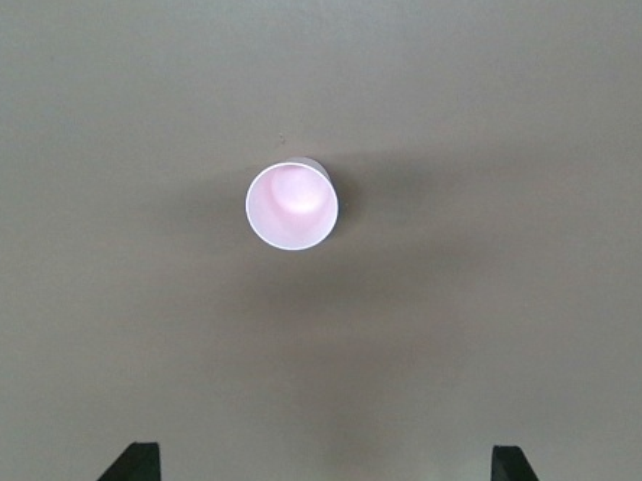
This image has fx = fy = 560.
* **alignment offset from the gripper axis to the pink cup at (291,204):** Left: 0.060m, up: 0.069m
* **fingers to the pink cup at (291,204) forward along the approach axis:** 0.379m
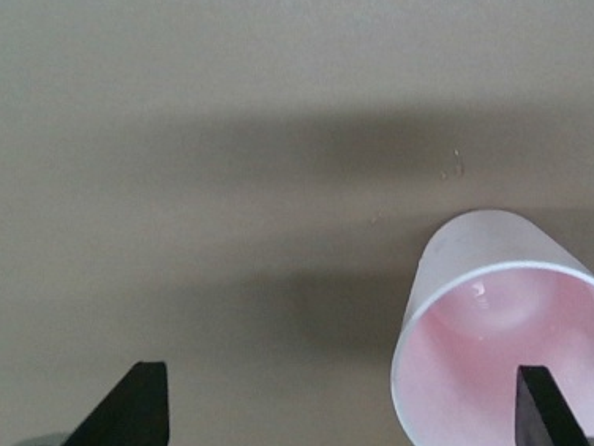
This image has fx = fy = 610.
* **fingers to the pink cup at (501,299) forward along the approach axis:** 0.090m
